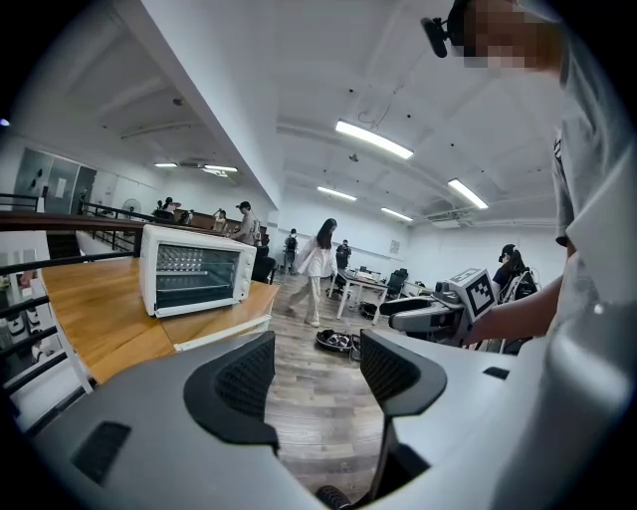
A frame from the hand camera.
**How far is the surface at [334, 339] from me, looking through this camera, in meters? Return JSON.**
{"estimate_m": 1.641}

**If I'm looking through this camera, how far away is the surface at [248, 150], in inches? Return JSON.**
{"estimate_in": 78.0}

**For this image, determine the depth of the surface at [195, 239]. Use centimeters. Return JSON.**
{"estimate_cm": 41.0}

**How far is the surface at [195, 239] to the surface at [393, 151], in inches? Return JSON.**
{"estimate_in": 106.6}

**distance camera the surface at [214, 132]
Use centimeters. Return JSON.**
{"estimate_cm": 128.2}

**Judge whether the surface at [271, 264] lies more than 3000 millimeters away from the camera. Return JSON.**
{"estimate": false}

